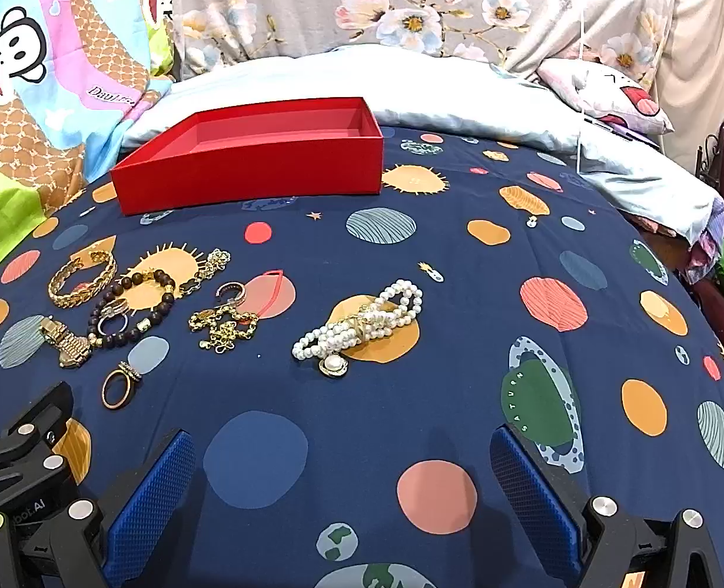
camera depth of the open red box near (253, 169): 27.7 cm
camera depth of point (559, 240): 26.6 cm
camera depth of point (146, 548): 6.2 cm
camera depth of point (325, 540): 10.3 cm
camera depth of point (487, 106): 58.6 cm
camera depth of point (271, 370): 16.1 cm
